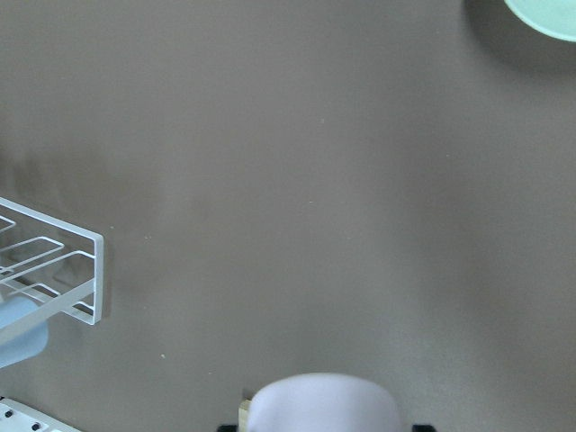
Prompt: Camera distance of the point at (x=215, y=315)?
Response: About 49.9 cm.

Prompt: What's the depth of the point at (x=52, y=325) in this frame?
Response: Around 61.0 cm.

Prompt: Find the distance between the point at (x=265, y=188) and the camera.
Response: The depth is 42.7 cm.

Prompt: How far is the point at (x=215, y=315) away from the point at (x=427, y=85)?
Response: Roughly 34.2 cm.

Prompt: Of the point at (x=455, y=140) and the point at (x=174, y=271), which one is farther from the camera?
Response: The point at (x=174, y=271), by depth.

Prompt: Compute the norm of the vector from the point at (x=52, y=325) to the point at (x=174, y=271).
Response: Approximately 25.4 cm.

